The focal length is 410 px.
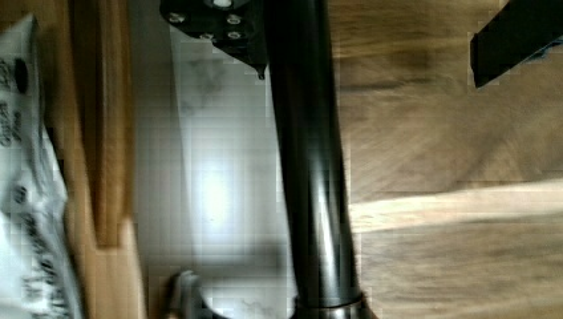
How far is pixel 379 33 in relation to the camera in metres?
0.206

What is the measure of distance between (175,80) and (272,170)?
0.220 ft

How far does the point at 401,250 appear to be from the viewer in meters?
0.205

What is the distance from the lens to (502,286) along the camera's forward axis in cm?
21.0

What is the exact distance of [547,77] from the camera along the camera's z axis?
0.702 feet

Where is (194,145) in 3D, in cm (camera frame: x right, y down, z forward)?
(-4.7, -0.5, 20.9)

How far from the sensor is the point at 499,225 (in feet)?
0.689

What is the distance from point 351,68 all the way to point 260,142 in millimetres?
59

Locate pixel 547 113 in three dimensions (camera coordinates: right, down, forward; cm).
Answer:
(13.5, -2.2, 21.4)

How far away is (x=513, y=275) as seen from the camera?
0.211 meters

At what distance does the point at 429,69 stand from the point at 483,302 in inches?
4.77

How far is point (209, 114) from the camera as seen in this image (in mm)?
210

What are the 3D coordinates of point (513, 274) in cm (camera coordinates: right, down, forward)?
(11.6, 6.1, 21.1)

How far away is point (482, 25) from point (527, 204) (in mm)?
94

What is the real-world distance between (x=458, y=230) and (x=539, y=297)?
2.23 inches

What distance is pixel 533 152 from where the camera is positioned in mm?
212

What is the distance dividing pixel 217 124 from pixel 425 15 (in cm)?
11.9

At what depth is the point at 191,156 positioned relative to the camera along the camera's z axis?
20.8cm
